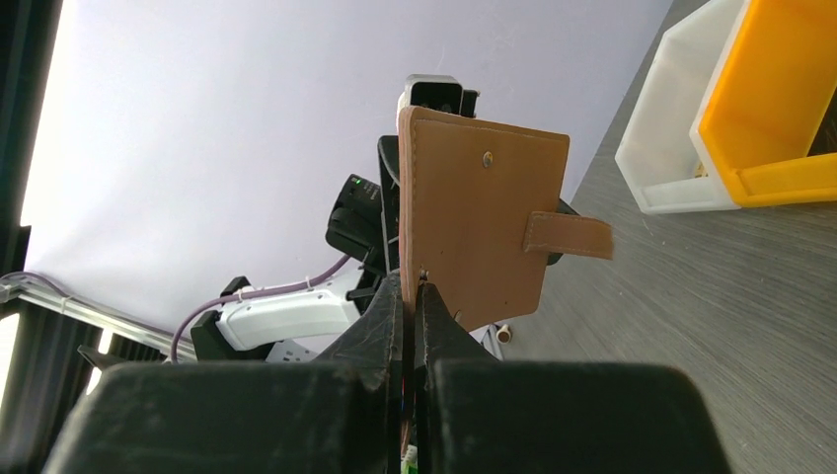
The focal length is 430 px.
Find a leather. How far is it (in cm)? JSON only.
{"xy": [475, 239], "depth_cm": 15.0}
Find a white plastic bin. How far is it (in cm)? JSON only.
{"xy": [657, 157], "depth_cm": 41.1}
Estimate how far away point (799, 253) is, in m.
0.284
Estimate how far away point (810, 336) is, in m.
0.256
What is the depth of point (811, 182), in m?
0.253
